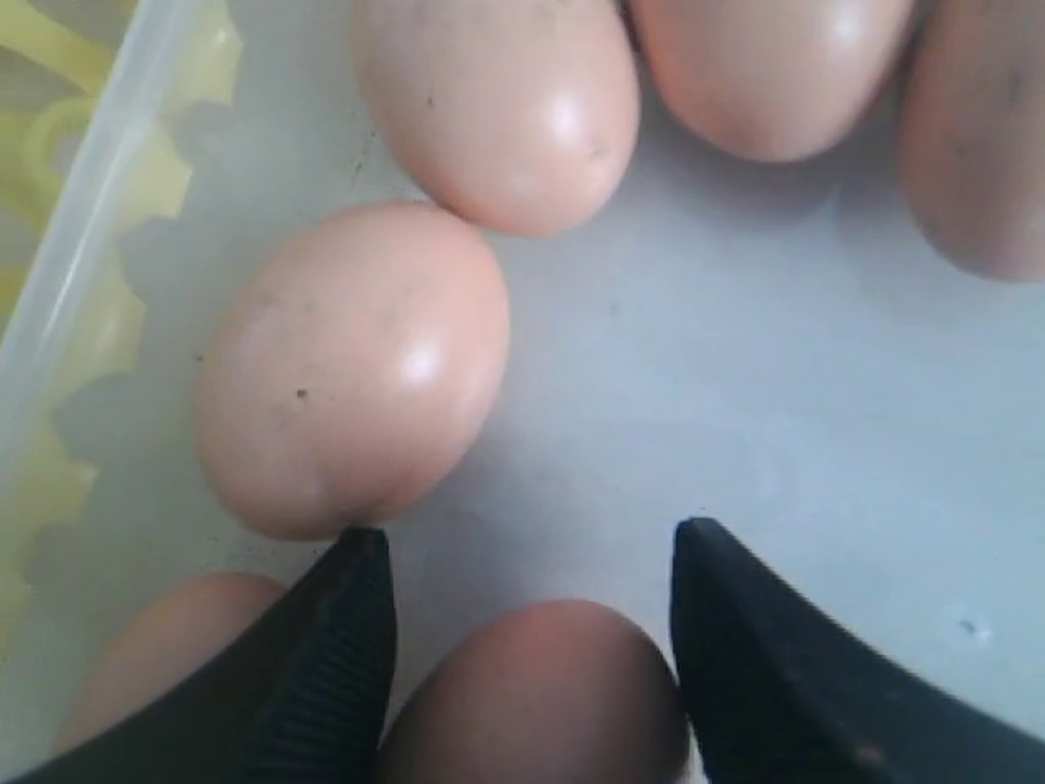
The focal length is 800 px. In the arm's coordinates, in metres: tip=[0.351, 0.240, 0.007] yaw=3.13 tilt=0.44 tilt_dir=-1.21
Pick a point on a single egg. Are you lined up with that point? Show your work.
Single egg: at (539, 694)
Where the gripper would land: (530, 586)
Error right in the picture ≈ 0.004 m
Error up in the picture ≈ -0.008 m
Picture right, in the arm's axes = (cos(yaw), sin(yaw)) = (cos(3.13), sin(3.13)) = (-1.000, 0.012)
Picture up, in the arm's axes = (-sin(yaw), cos(yaw)) = (-0.012, -1.000)
Move = error right * picture right + error up * picture up = 0.004 * (-1.000, 0.012) + (-0.008) * (-0.012, -1.000) = (-0.004, 0.008) m
Goal = tip + move = (0.351, 0.240) + (-0.004, 0.008) = (0.347, 0.248) m
Length of the move = sqrt((-0.004)^2 + 0.008^2) = 0.009 m
Lined up (within 0.02 m)? 0.009 < 0.02, so yes
